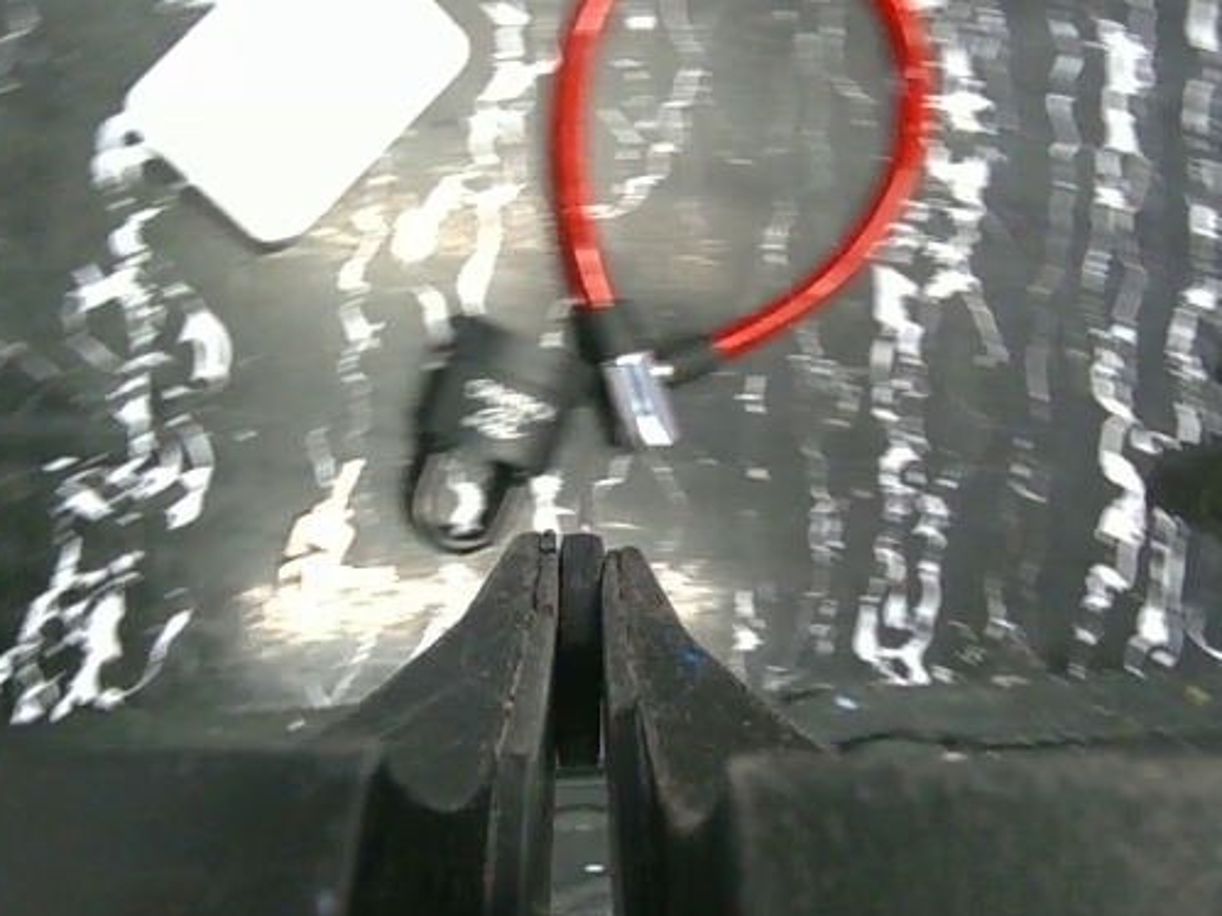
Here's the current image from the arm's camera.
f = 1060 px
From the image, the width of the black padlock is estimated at 53 millimeters.
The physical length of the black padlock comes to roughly 89 millimeters.
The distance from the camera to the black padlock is 397 millimeters.
